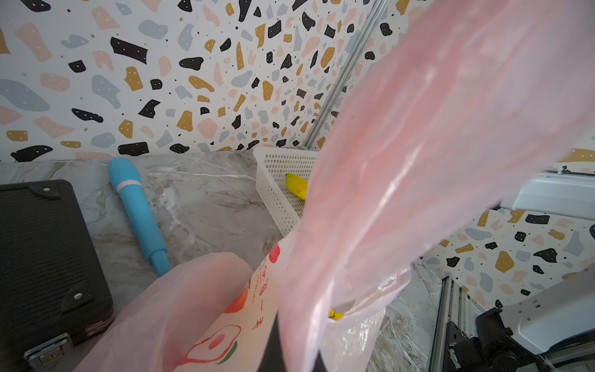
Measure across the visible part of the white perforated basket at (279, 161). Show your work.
Physical span ≈ 21.1 cm
Edges: (278, 227), (286, 148)
Span in the image = √((286 − 278)² + (227 − 148)²) = 79 px
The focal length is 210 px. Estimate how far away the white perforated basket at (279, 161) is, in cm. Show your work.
Distance = focal length × physical span ÷ span in the image = 210 × 21.1 ÷ 79 = 56.1 cm
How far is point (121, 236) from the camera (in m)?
0.33
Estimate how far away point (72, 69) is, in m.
0.33
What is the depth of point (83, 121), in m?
0.37
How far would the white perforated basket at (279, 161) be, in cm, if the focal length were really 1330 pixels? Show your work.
Distance = focal length × physical span ÷ span in the image = 1330 × 21.1 ÷ 79 = 355.2 cm
